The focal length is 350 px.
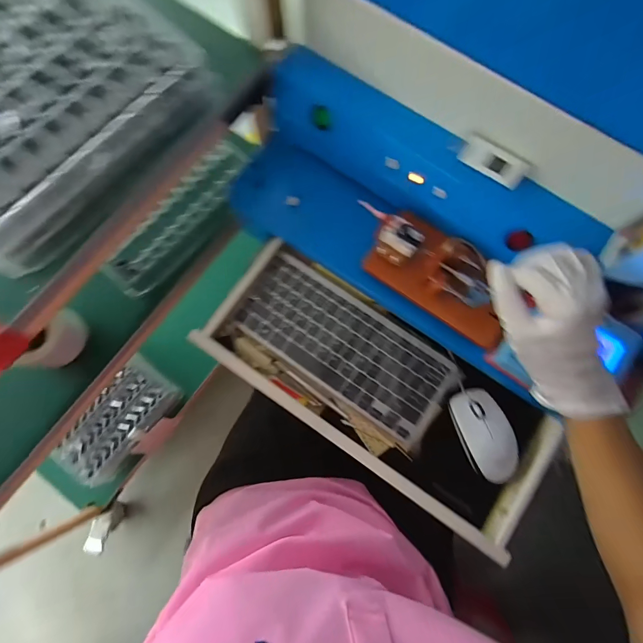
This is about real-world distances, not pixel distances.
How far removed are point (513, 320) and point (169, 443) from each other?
3.145 feet

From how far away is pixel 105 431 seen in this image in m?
0.77

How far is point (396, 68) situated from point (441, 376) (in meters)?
0.34

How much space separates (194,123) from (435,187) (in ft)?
0.83

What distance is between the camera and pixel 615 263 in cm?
33.5

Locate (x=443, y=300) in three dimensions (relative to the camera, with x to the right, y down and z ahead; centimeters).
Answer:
(13.9, -2.4, 39.9)

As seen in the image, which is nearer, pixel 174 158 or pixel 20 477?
pixel 174 158

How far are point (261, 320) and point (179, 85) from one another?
0.860ft

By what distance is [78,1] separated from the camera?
323mm

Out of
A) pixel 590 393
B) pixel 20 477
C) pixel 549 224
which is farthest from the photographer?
pixel 20 477

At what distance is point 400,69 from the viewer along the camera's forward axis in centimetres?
35.8

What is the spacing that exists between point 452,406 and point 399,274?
177 millimetres

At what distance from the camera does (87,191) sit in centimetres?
30.7

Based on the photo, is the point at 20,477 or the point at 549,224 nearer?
the point at 549,224

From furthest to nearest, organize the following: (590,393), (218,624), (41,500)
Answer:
(41,500) > (590,393) > (218,624)

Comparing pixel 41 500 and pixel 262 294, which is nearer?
pixel 262 294

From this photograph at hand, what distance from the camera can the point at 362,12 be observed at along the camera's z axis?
1.138 ft

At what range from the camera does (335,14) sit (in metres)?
0.36

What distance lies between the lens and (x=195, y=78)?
325mm

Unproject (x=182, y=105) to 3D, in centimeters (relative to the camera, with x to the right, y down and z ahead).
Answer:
(-13.0, -20.2, 33.1)

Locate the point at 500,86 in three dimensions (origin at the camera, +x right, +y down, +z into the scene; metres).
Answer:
(0.153, -0.200, 0.301)

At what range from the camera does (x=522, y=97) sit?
0.30 meters

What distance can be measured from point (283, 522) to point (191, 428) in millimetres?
699
